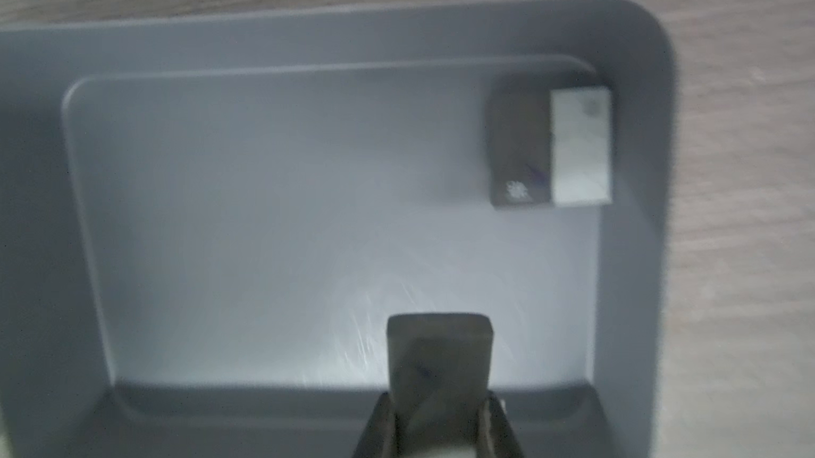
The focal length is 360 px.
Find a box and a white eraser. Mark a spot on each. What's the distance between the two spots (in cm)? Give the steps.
Box: pixel (31, 269), depth ≈ 15.6 cm
White eraser: pixel (580, 145), depth ≈ 15.0 cm
Difference in the image plane ≈ 24.3 cm
Depth difference = 15.6 − 15.0 = 0.6 cm
Distance = √(difference in the image plane² + depth difference²) = √(24.3² + 0.6²) = 24.3 cm
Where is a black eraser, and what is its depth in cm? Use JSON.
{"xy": [521, 143], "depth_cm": 15.1}
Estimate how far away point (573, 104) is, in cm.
14.9
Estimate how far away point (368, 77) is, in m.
0.160
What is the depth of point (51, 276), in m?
0.163
